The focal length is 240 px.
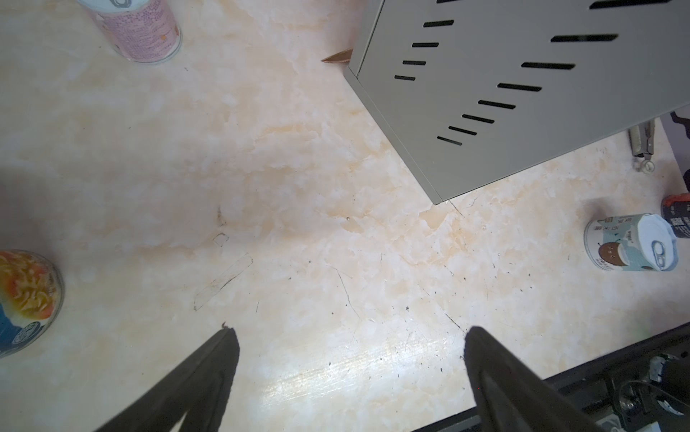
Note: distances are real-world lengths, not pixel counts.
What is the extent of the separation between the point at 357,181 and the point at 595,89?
0.715 feet

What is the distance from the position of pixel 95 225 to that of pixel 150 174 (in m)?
0.065

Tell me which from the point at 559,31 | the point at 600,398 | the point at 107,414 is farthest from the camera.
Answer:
the point at 600,398

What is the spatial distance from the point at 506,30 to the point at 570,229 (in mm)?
355

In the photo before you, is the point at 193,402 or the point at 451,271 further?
the point at 451,271

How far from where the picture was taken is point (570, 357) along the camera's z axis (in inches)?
13.08

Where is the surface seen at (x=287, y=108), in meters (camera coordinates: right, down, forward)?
(-0.078, -0.115, 0.307)

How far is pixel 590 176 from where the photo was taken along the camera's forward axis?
0.410m

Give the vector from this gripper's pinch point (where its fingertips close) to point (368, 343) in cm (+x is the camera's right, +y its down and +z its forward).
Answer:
(2.3, 9.6, 18.1)

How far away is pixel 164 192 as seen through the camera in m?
0.257

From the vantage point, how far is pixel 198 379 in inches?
2.92

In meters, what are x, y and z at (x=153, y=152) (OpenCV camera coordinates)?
(-0.212, -0.054, 0.262)

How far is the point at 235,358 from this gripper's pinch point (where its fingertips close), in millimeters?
46

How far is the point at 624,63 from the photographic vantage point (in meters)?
0.127

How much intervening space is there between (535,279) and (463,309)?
12.6 cm

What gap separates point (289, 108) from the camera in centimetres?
30.8

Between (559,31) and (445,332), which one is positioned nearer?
(559,31)

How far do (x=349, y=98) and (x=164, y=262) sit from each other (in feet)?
0.924

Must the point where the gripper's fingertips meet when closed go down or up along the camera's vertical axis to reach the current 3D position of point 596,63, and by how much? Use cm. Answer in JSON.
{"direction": "up", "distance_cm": 12.5}

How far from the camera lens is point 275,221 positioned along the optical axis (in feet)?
0.910

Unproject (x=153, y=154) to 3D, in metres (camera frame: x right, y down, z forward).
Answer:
(-0.212, -0.052, 0.262)

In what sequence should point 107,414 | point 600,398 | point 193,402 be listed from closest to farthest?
point 193,402 < point 107,414 < point 600,398

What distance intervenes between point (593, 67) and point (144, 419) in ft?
0.775

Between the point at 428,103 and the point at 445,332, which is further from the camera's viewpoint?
the point at 445,332

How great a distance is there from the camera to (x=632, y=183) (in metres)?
0.430

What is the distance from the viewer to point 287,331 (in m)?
0.259

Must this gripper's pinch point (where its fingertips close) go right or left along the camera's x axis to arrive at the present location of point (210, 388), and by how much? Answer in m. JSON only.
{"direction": "left", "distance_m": 0.046}
